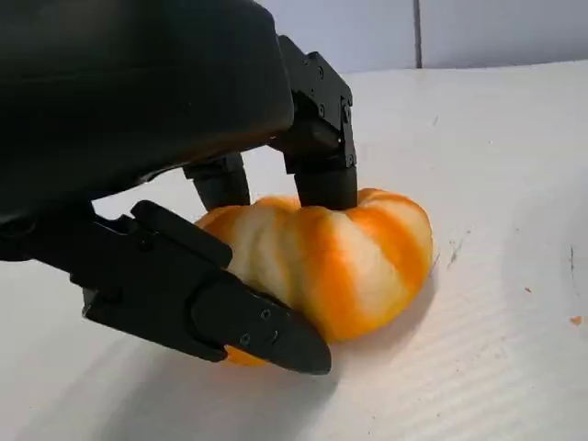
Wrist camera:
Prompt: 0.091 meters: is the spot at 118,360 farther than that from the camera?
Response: yes

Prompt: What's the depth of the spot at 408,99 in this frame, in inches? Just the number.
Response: 13.7

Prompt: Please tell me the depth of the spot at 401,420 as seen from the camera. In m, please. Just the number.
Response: 0.119

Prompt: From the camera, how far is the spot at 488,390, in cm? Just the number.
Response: 12.1

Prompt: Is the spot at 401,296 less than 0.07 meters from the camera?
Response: no

